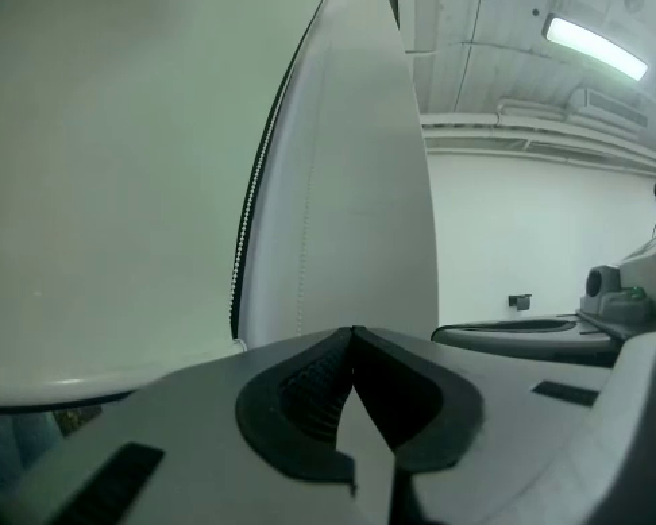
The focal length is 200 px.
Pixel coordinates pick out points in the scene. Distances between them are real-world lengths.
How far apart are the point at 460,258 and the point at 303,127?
1613 millimetres

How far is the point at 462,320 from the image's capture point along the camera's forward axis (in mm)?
1372

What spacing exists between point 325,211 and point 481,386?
21.6 centimetres

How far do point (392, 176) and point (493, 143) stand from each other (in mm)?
2061

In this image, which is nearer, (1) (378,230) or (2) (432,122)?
(1) (378,230)

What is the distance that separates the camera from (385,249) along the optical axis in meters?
0.21

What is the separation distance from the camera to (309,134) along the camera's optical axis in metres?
0.26

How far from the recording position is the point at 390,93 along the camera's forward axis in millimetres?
229

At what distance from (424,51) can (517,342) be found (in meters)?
1.69

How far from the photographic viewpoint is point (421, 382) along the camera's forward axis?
65 mm

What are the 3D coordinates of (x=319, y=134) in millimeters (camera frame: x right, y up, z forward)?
(-15, 182, 256)

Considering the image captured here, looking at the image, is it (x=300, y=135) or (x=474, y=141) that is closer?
(x=300, y=135)

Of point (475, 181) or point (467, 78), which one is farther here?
point (475, 181)

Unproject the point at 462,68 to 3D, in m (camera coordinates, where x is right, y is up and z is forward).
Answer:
(1.021, 1.469, 0.934)

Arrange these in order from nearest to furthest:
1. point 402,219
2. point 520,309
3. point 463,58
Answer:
point 402,219, point 463,58, point 520,309

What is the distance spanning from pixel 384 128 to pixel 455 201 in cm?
165.9

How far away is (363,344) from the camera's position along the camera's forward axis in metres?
0.10

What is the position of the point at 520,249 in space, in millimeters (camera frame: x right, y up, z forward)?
(1610, 58, 1299)

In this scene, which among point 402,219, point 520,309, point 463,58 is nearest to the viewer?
point 402,219

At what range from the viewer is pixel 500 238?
4.468 ft

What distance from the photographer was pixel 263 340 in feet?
0.77

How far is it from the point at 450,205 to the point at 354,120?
163.2 cm

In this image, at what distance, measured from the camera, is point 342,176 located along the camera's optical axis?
235mm
